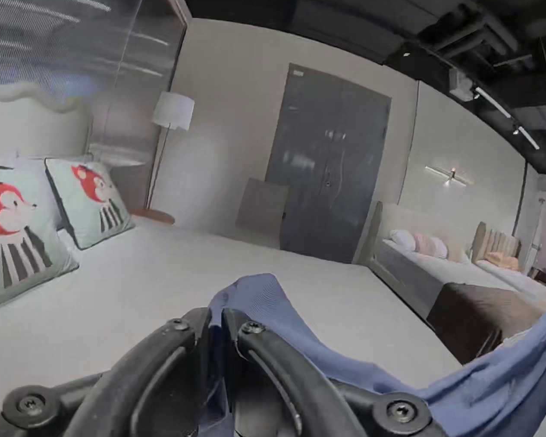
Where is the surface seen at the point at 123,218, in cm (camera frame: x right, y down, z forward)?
(-71.2, 0.7, 103.0)

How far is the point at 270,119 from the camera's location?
9.190 feet

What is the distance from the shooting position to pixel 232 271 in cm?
100.6

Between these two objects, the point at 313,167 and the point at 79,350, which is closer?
the point at 79,350

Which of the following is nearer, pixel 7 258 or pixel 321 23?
pixel 7 258

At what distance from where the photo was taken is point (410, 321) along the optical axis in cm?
94.7

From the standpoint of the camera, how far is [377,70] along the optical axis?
2806 mm

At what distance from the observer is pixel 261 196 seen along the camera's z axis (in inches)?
83.55

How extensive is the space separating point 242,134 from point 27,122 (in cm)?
232.5

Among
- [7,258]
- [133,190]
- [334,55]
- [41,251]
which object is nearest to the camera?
[7,258]

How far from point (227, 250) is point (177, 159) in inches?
77.58

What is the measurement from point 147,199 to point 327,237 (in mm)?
2331

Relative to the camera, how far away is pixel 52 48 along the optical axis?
2.216 ft

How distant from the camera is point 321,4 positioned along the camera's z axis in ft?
6.230

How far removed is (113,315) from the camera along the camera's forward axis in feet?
1.680

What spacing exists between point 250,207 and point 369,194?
6.040 ft

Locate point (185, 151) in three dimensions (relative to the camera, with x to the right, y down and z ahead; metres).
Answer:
(-1.036, -0.815, 2.735)

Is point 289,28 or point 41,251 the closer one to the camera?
point 41,251

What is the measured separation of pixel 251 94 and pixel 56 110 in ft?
7.398

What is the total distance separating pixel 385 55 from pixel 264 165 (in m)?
2.197

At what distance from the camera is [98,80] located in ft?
3.895

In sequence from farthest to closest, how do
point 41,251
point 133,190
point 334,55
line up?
1. point 334,55
2. point 133,190
3. point 41,251

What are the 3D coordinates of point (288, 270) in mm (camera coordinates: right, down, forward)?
(81, 254, 1193)
